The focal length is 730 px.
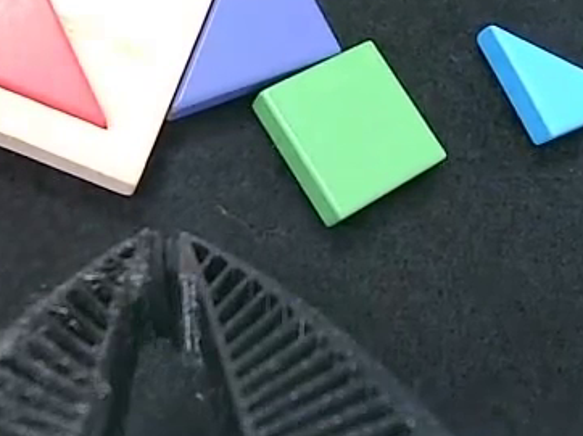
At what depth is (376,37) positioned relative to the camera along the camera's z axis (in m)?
0.194

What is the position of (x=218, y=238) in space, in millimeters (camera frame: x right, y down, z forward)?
(-17, 5, 166)

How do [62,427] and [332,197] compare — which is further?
[332,197]

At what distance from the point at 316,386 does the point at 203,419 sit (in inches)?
2.50

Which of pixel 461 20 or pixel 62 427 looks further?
pixel 461 20

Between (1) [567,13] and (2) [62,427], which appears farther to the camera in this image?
(1) [567,13]

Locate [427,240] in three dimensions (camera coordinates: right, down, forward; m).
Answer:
(0.033, 0.005, 0.184)

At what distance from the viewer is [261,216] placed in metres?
0.171

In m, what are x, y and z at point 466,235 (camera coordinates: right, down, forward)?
(0.043, 0.004, 0.188)

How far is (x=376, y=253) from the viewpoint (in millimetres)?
179

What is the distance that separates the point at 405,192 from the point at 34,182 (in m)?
0.089

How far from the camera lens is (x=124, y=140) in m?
0.158

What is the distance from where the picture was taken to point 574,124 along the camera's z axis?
200 millimetres

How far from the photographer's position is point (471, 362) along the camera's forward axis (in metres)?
0.180

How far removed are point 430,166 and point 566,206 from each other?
0.044m

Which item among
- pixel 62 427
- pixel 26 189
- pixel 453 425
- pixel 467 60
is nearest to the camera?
pixel 62 427

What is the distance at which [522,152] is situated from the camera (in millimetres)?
201

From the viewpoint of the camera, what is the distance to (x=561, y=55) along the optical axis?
21.4cm

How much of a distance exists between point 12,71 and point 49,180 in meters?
0.025

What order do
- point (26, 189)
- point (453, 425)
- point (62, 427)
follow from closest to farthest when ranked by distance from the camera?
point (62, 427)
point (26, 189)
point (453, 425)

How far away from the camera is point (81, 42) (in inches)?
6.37

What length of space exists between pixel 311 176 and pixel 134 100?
44mm

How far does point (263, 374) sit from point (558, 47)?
6.10 inches
